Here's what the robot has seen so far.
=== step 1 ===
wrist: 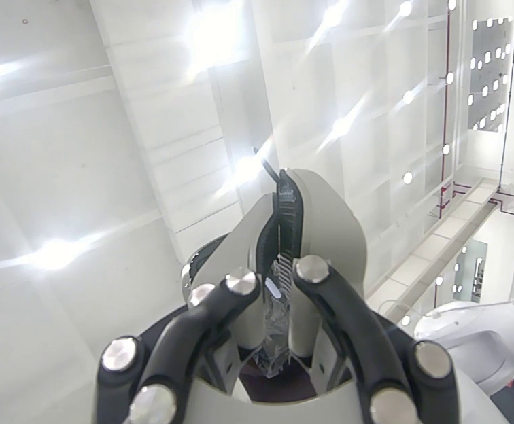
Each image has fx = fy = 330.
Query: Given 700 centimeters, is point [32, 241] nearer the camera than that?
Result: Yes.
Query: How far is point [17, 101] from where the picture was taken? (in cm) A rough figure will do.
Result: 383
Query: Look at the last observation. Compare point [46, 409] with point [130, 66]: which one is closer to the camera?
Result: point [130, 66]
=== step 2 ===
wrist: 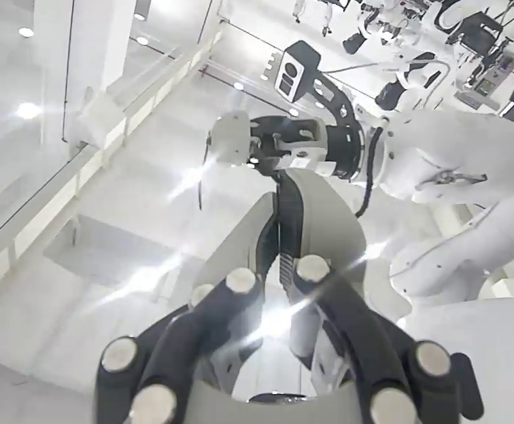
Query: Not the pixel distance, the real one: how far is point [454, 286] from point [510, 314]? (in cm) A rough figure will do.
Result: 14
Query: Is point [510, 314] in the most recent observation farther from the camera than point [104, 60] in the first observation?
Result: No.
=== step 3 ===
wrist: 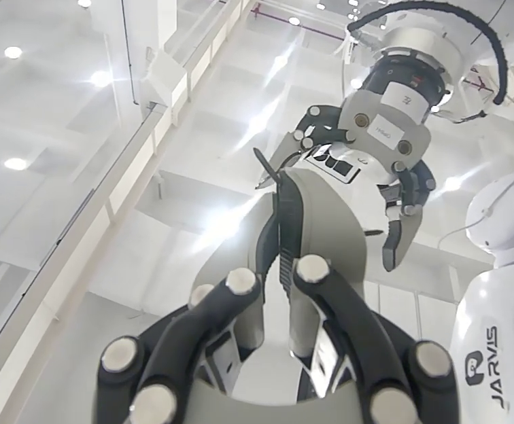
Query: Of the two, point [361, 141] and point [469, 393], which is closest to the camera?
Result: point [361, 141]
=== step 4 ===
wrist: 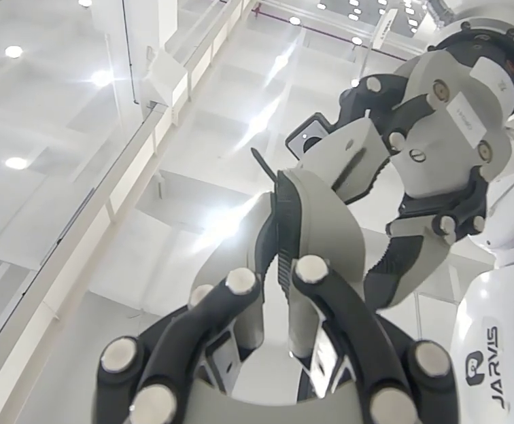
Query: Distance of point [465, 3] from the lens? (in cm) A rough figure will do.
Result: 19
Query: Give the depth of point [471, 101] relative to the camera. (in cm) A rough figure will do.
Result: 16
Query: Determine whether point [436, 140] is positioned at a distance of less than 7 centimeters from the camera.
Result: No.
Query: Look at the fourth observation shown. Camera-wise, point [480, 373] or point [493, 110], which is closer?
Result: point [493, 110]
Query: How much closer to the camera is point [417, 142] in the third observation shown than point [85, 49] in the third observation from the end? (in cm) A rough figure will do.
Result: 424
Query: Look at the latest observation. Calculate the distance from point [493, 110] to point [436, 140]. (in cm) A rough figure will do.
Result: 4
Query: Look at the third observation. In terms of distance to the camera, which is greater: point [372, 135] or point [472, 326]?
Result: point [472, 326]
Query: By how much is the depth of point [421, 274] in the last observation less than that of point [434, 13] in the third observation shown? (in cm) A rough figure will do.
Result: 6
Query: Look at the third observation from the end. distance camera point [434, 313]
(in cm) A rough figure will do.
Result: 44
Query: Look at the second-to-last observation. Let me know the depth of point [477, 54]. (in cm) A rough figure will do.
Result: 25
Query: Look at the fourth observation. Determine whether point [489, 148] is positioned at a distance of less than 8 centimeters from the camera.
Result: No.
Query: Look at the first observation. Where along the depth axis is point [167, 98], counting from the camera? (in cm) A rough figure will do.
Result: 449
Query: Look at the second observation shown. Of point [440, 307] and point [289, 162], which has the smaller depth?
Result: point [289, 162]
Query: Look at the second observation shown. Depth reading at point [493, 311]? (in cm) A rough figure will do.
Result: 39
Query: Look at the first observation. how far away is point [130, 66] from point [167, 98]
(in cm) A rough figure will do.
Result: 63
